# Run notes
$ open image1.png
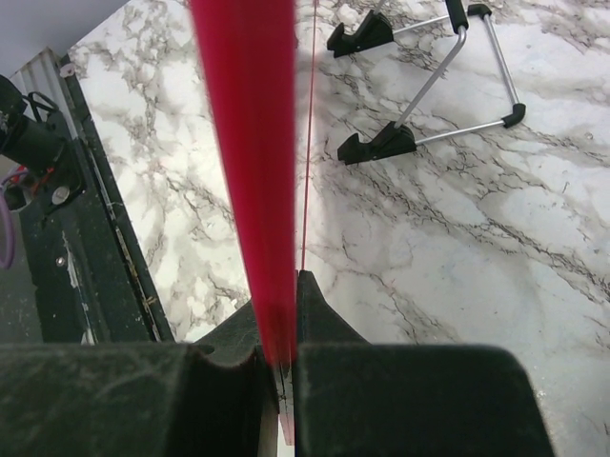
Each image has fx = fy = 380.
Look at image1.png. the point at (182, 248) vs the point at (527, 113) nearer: the point at (527, 113)
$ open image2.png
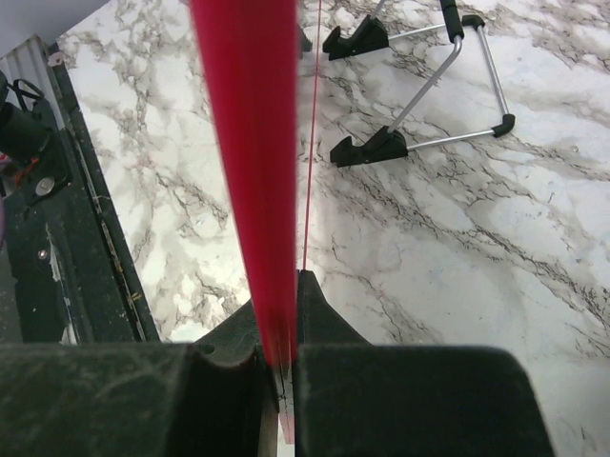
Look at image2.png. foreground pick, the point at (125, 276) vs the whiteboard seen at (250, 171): the whiteboard seen at (250, 171)
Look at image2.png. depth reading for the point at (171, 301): 378 millimetres
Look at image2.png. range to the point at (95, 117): 531 millimetres
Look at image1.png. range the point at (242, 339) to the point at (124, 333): 368 millimetres
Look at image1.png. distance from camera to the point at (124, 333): 392 millimetres
